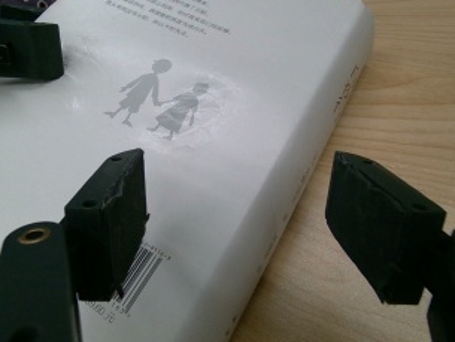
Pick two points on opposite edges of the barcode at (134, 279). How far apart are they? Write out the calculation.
Actual size ≈ 1.8 cm
Edge pixels: (119, 302), (153, 251)
Apparent size = √((153 − 119)² + (302 − 251)²) = 61 px
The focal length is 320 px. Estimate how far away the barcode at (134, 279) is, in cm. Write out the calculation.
Distance from the camera = focal length × actual size / apparent size = 320 × 1.8 / 61 = 9.4 cm
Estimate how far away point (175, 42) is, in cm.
16.2
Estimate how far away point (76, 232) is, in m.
0.070
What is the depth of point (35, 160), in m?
0.140
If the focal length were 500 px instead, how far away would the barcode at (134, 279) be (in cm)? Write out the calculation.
Distance from the camera = focal length × actual size / apparent size = 500 × 1.8 / 61 = 14.8 cm
